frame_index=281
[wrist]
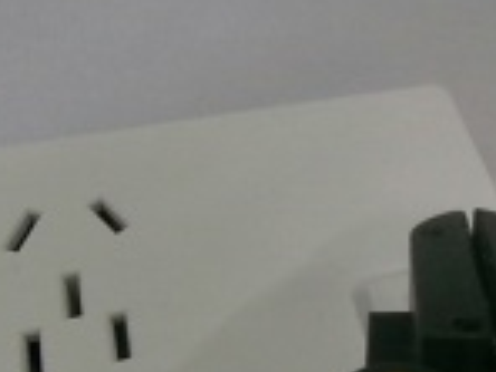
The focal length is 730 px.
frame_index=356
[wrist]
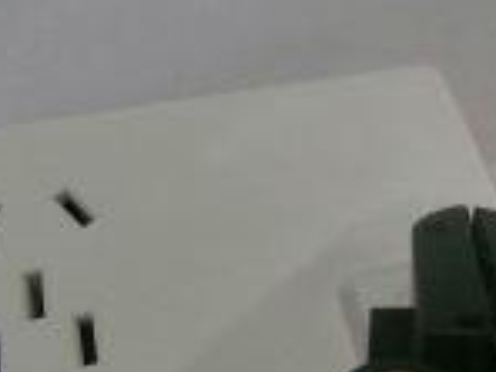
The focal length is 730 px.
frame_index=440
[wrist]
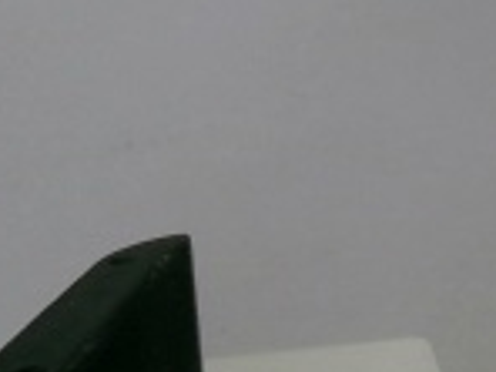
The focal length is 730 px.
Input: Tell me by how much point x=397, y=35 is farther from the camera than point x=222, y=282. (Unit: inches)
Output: 5.0 in
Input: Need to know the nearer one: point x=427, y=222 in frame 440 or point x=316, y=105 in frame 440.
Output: point x=427, y=222 in frame 440
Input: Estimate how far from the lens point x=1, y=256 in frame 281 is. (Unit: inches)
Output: 5.1 in
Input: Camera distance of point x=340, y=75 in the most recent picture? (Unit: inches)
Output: 12.5 in
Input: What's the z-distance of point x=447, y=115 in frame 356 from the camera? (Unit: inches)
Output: 5.3 in
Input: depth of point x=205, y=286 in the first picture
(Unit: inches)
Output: 4.9 in
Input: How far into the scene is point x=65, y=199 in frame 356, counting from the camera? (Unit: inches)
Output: 5.0 in
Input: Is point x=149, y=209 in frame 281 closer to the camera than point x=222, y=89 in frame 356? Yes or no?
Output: yes
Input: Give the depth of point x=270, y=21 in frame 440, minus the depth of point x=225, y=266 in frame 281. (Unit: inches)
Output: 9.0 in
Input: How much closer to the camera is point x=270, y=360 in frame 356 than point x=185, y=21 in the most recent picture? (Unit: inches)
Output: 9.6 in
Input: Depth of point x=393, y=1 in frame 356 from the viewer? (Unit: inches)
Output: 7.3 in
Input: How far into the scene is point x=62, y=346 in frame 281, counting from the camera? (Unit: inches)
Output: 4.6 in
